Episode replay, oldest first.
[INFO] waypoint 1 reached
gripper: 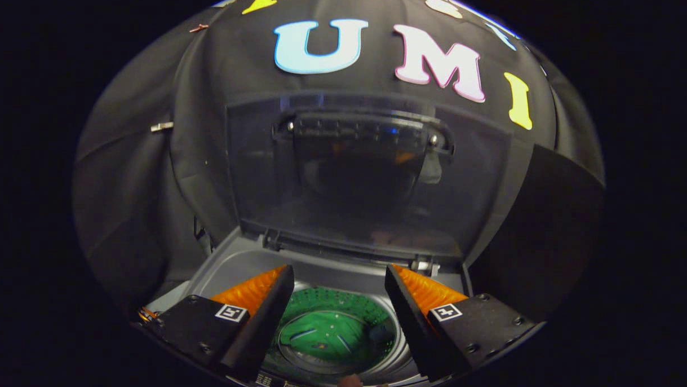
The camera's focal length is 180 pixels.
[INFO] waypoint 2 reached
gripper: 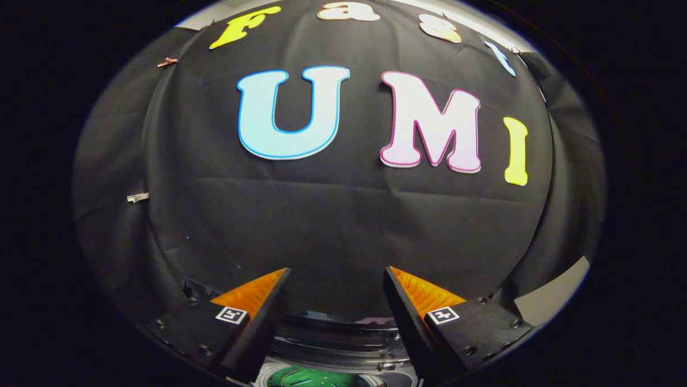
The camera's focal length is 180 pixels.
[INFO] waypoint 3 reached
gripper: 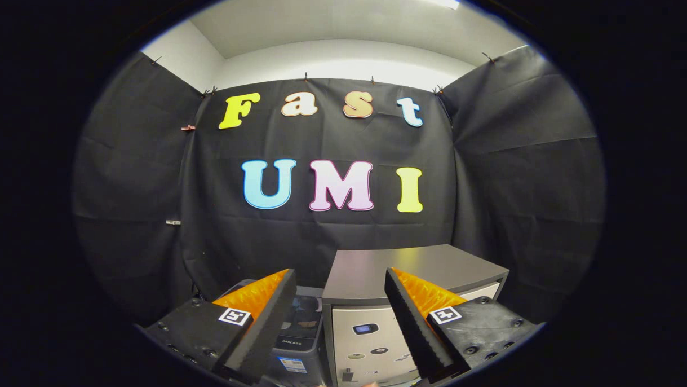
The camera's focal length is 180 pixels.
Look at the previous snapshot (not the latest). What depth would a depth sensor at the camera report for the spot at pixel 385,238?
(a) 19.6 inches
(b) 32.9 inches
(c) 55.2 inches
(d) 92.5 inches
(a)
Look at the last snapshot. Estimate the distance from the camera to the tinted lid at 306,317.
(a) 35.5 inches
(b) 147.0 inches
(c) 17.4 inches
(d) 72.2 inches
(c)
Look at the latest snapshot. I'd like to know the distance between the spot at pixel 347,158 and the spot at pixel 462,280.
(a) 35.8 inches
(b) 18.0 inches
(a)
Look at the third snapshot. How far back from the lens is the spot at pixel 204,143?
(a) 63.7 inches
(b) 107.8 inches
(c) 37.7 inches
(c)
